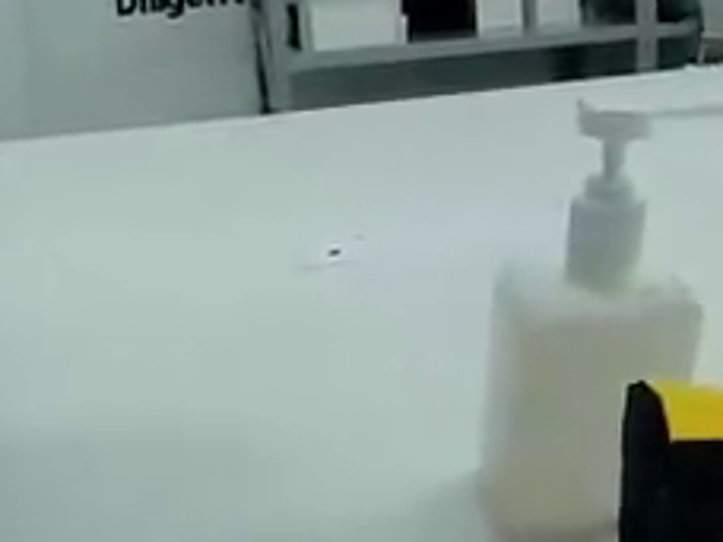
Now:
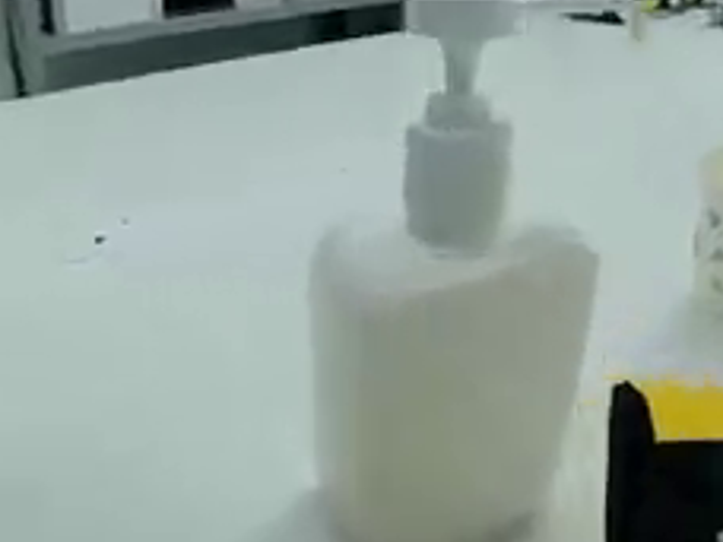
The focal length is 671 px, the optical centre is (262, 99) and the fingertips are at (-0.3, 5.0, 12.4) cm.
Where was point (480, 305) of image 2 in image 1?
[611, 339]
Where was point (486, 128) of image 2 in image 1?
[629, 204]
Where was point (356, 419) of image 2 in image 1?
[509, 411]
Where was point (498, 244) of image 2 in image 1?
[629, 292]
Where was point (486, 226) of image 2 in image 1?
[621, 277]
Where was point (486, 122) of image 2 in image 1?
[630, 199]
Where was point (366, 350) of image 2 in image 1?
[523, 363]
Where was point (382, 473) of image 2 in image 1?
[521, 463]
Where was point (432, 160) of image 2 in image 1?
[585, 222]
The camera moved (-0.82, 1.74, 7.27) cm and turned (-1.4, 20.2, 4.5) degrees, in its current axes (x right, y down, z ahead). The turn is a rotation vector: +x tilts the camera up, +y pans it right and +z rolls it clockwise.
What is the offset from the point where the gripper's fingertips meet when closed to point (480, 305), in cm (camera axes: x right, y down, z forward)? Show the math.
In image 1: (611, 339)
Lens distortion: too large to triangulate
Depth by eye ≈ 16.8 cm
Right of the camera ≈ 5.9 cm
Down from the camera ≈ 5.6 cm
Offset = (right, down, depth) − fingertips = (5.9, 5.6, 16.8) − (-0.3, 5.0, 12.4) = (6.2, 0.6, 4.4) cm
Between the fingers? no
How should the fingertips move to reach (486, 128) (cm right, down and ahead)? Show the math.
In image 1: (629, 204)
Lens distortion: too large to triangulate
Depth by eye ≈ 17.6 cm
Right of the camera ≈ 6.1 cm
Down from the camera ≈ 0.8 cm
Offset = (right, down, depth) − fingertips = (6.1, 0.8, 17.6) − (-0.3, 5.0, 12.4) = (6.4, -4.2, 5.2) cm
Between the fingers? no
